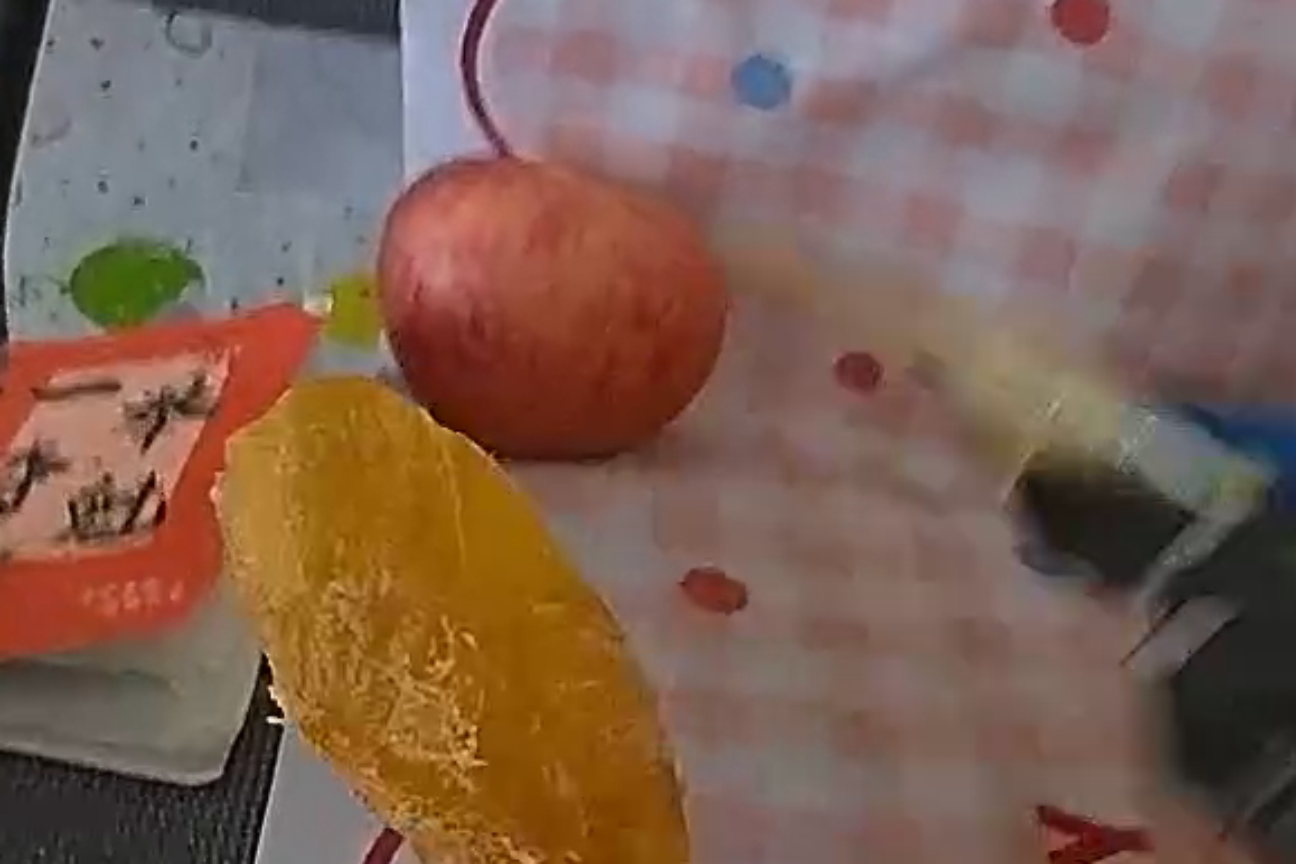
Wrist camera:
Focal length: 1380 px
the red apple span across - 7.9 centimetres.
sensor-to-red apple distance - 28.9 centimetres.
